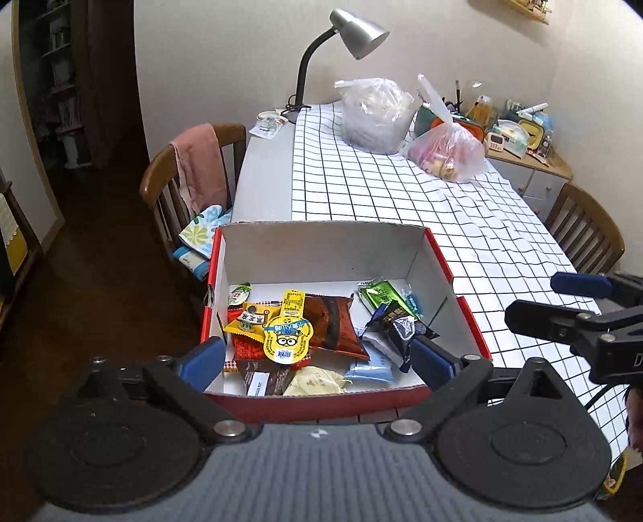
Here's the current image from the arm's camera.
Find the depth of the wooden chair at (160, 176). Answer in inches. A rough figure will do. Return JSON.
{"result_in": 24}
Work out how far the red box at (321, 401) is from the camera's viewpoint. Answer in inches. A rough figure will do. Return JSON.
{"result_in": 9}
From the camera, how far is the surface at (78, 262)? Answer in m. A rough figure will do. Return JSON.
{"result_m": 1.30}
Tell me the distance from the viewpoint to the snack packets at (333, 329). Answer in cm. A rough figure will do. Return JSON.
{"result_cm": 32}
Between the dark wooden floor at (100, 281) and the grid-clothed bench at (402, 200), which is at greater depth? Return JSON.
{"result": "dark wooden floor"}
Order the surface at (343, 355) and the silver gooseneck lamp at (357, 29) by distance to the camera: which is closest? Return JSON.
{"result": "surface at (343, 355)"}
